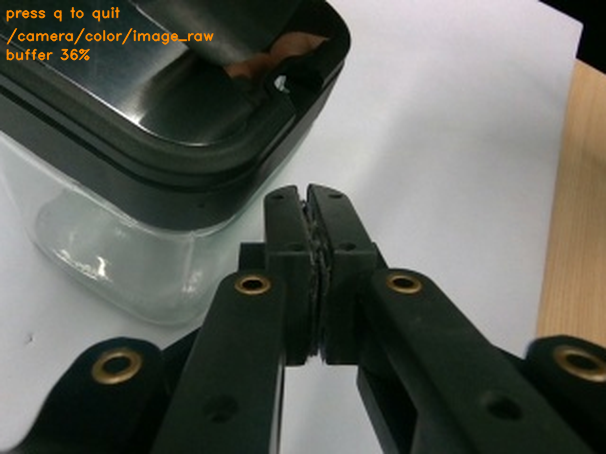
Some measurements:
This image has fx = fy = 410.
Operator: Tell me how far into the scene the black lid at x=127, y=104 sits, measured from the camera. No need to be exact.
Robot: 70 mm from the camera.
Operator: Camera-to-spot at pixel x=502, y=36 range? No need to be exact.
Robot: Depth: 345 mm.
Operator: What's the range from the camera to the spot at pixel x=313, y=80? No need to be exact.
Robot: I'd say 98 mm.
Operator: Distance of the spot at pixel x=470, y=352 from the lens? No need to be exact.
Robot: Estimated at 53 mm.
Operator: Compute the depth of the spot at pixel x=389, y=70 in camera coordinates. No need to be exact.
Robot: 269 mm, roughly.
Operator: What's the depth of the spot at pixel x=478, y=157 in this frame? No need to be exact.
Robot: Roughly 246 mm from the viewpoint.
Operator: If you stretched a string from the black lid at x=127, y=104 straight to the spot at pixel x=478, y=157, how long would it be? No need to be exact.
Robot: ~221 mm
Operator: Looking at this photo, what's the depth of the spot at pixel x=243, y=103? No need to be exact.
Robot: Estimated at 83 mm.
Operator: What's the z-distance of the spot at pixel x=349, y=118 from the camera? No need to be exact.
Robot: It's 229 mm away.
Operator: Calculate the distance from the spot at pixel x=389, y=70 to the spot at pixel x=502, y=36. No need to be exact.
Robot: That's roughly 142 mm.
